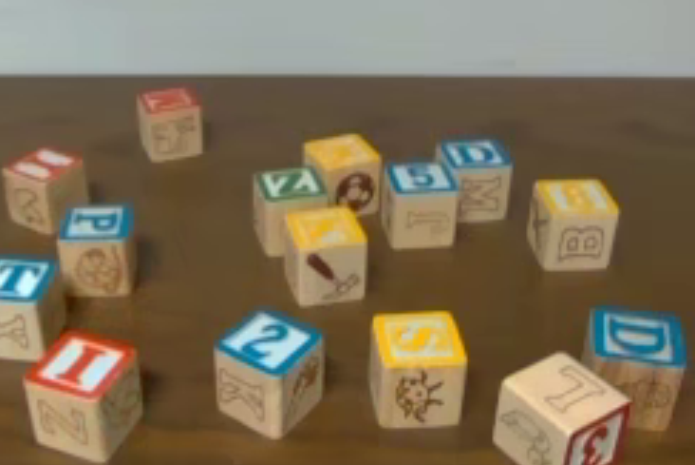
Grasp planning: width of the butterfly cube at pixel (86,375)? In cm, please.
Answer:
4.5
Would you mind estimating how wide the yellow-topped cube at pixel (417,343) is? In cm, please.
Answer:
3.3
